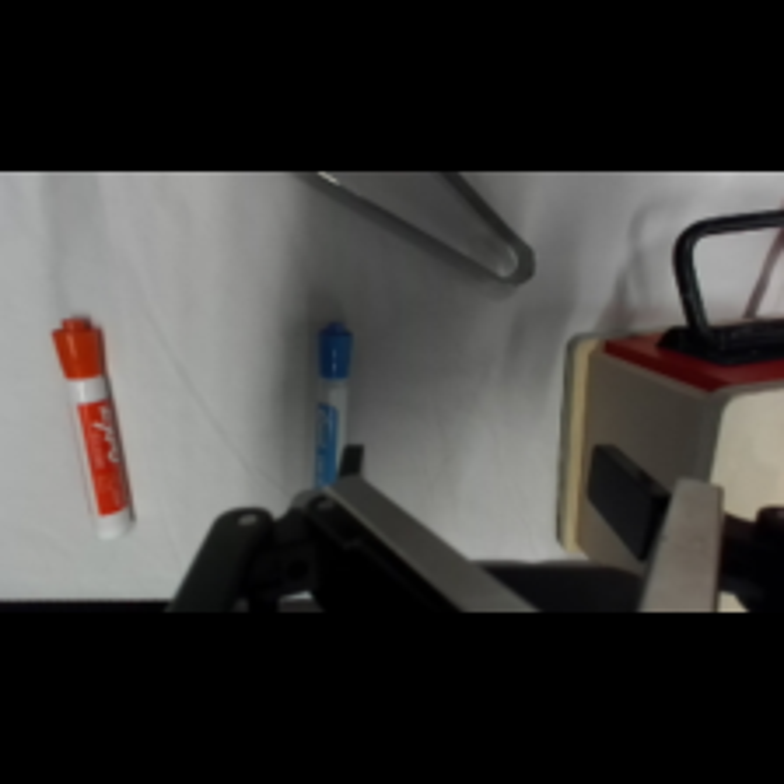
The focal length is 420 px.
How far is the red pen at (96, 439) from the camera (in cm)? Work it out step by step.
Real size ≈ 12.4 cm
Edge pixels: (75, 321), (113, 535)
Size in pixels = sqrt((113 - 75)^2 + (535 - 321)^2) = 217 px
Depth = focal length * real size / size in pixels = 420 * 12.4 / 217 = 24.0 cm
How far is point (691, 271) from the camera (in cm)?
20.1
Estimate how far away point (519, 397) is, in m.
0.266
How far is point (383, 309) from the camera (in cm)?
23.7
